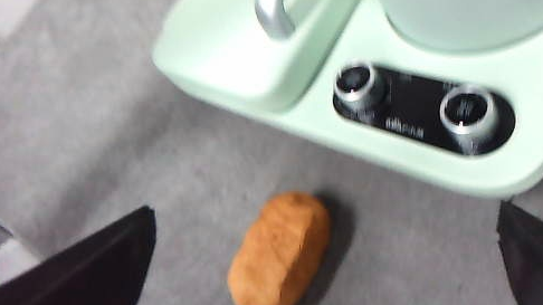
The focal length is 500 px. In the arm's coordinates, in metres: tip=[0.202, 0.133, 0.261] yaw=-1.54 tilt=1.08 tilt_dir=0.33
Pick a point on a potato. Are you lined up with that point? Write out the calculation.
Potato: pixel (278, 254)
Spot straight below the gripper: below the image
Gap right in the image ≈ -0.136 m
Gap up in the image ≈ 0.071 m
Image right, in the arm's axes = (cos(yaw), sin(yaw)) = (cos(-1.54), sin(-1.54)) = (0.031, -1.000)
Image up, in the arm's axes = (-sin(yaw), cos(yaw)) = (1.000, 0.031)
Move = gap right × image right + gap up × image up = -0.136 × (0.031, -1.000) + 0.071 × (1.000, 0.031) = (0.067, 0.138) m
Target = tip + move = (0.202, 0.133) + (0.067, 0.138) = (0.269, 0.271) m
Distance to move = √(0.067² + 0.138²) = 0.153 m
Lined up (within 0.02 m)? 0.153 ≥ 0.02, so no
